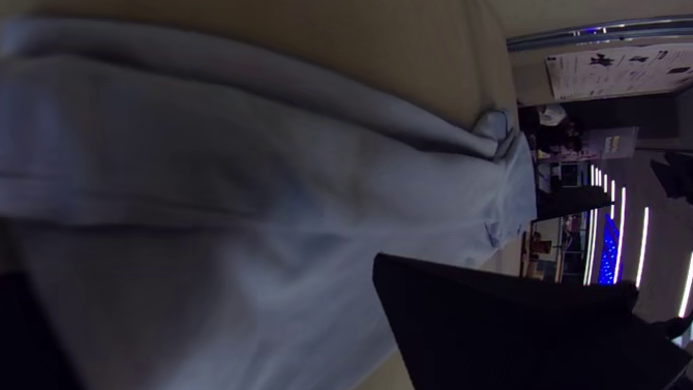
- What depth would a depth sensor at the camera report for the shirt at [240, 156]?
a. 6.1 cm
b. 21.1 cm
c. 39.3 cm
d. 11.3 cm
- d
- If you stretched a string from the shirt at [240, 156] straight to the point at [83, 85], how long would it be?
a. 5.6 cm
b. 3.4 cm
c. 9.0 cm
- a
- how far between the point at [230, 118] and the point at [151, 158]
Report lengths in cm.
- 3.1 cm
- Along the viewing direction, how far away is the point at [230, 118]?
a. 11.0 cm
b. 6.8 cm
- a
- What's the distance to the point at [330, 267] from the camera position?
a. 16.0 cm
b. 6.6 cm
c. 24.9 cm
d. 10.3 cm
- a
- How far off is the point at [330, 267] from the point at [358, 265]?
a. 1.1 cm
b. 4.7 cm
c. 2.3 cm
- c
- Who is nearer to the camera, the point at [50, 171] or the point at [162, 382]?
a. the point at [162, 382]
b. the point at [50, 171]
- b
